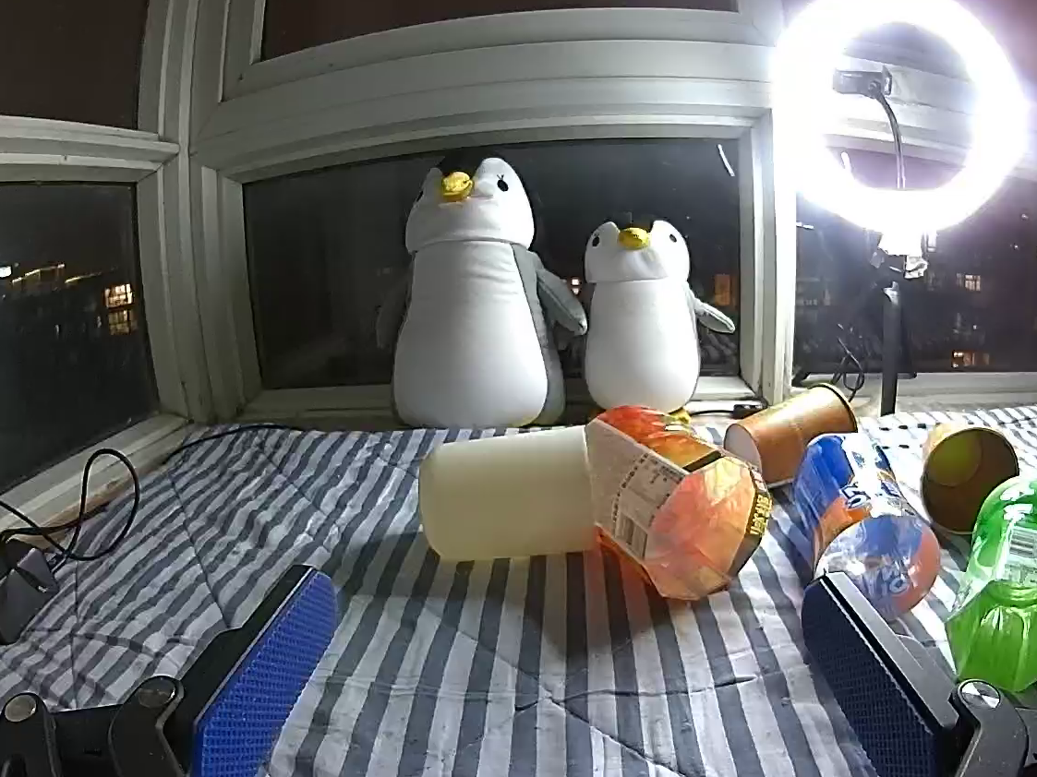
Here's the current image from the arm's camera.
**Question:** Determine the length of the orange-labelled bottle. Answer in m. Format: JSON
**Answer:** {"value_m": 0.10}

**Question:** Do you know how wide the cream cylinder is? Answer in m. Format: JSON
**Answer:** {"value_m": 0.09}

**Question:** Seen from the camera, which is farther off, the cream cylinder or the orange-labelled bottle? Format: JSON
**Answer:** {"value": "cream cylinder"}

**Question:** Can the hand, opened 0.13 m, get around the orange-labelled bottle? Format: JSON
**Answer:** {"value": true}

